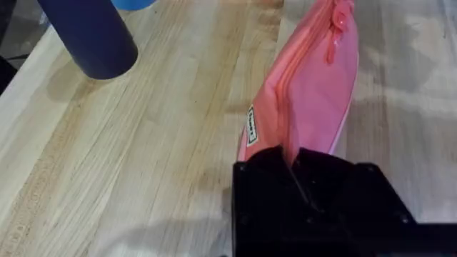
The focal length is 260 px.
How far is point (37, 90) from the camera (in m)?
0.32
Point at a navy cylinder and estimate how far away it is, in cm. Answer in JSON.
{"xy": [86, 21], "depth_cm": 26.2}
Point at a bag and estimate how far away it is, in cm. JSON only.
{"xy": [308, 73], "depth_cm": 22.5}
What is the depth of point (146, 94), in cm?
31.2
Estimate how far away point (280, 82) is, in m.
0.22
